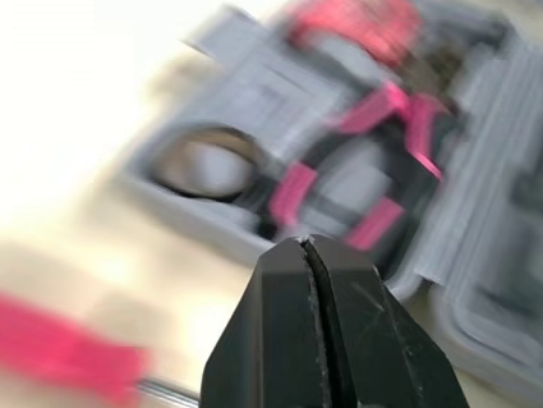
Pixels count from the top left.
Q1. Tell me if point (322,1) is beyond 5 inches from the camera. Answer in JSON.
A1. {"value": true}

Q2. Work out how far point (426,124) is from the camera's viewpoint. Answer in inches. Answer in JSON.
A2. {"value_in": 8.4}

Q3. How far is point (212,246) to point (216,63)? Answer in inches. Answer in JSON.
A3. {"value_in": 4.4}

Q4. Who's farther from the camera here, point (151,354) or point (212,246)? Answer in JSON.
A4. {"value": "point (212,246)"}

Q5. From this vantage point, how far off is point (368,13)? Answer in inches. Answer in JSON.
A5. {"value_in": 10.5}

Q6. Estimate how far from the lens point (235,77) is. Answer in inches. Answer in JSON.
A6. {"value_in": 9.8}

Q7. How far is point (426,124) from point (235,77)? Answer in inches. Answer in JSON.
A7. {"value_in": 3.7}

